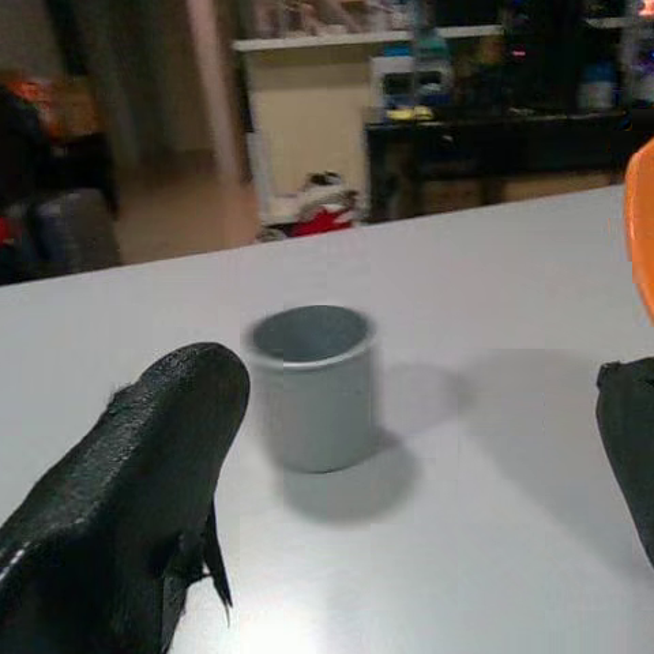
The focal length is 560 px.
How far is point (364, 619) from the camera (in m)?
0.24
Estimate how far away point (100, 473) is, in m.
0.06
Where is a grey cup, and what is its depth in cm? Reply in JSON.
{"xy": [314, 384], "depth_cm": 29.0}
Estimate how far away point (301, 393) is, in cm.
29.2
